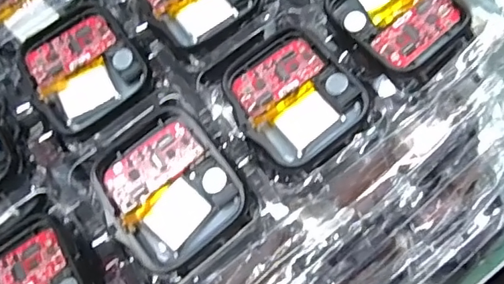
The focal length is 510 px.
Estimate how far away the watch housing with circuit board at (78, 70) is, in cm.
18.1
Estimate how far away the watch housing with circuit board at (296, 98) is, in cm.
16.9
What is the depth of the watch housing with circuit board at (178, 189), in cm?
15.8
